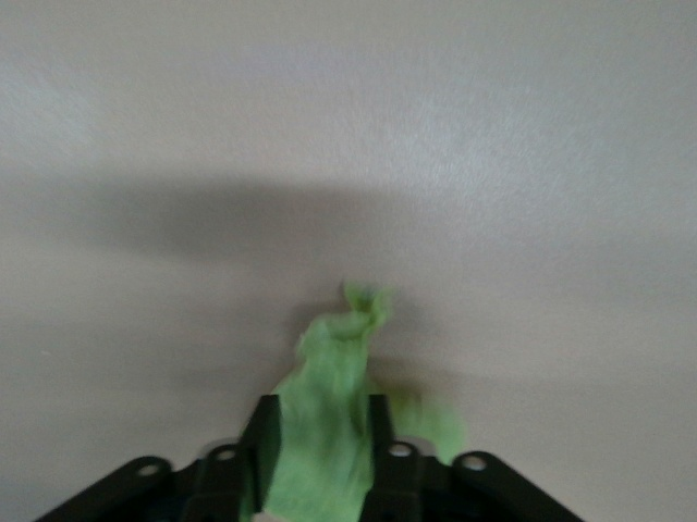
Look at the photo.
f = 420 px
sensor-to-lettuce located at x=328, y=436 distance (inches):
6.7
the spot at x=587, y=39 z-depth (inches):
5.9
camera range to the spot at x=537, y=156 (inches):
6.2
